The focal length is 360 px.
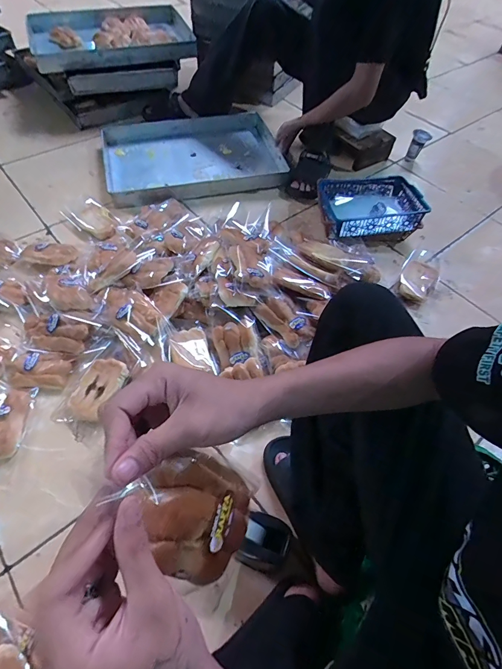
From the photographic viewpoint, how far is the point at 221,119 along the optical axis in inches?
55.54

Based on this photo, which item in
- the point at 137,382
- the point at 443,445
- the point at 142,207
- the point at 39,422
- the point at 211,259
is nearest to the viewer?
the point at 137,382

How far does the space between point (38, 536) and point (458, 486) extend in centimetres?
69.4

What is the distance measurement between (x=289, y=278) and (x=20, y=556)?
2.484 feet

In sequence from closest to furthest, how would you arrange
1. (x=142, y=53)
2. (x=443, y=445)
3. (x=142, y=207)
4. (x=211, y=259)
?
(x=443, y=445), (x=211, y=259), (x=142, y=207), (x=142, y=53)

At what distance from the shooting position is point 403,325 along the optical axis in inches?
19.07

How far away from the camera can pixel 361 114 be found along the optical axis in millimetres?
1304

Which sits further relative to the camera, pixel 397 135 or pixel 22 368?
pixel 397 135

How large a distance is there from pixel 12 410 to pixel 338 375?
72.4cm

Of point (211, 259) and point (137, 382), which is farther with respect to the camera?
point (211, 259)

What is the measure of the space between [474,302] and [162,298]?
883mm

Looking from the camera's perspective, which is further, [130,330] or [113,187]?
[113,187]

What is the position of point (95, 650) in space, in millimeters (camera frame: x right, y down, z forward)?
(-83, 170, 194)

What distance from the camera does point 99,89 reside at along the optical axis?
141.6 centimetres

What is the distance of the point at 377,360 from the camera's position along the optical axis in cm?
37.7

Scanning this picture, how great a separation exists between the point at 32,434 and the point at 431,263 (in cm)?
113.6

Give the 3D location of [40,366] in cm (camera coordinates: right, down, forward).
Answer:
(-47.4, 7.1, 81.2)

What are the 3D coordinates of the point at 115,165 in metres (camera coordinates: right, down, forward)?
(-0.474, -0.592, 1.264)

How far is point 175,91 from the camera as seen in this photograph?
1.47 meters

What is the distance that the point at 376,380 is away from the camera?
364 mm

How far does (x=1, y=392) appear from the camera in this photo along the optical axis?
782 mm

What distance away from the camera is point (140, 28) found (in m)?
1.50

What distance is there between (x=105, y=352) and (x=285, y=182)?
32.79 inches
